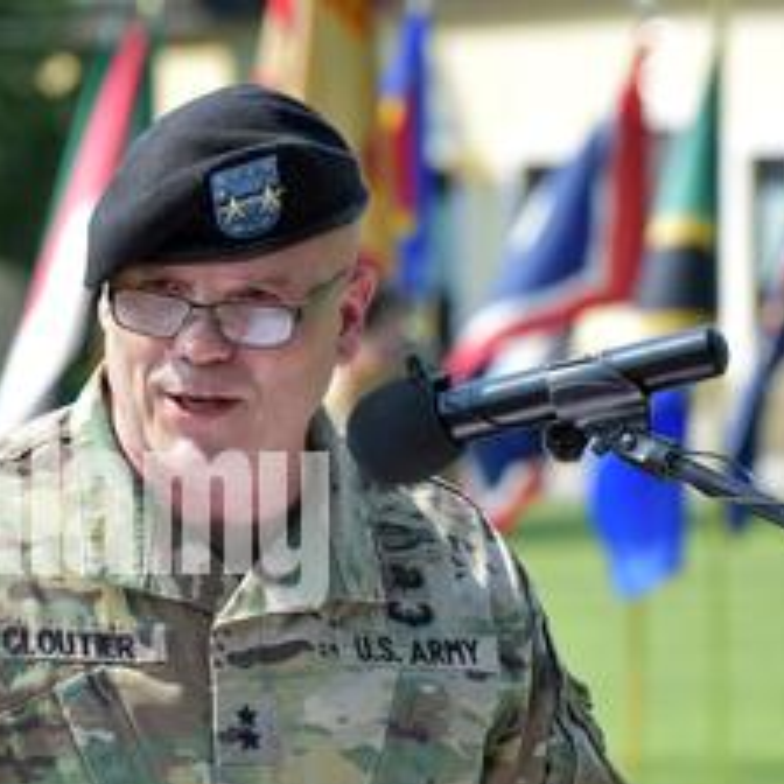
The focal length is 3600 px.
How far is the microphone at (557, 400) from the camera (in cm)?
252.3
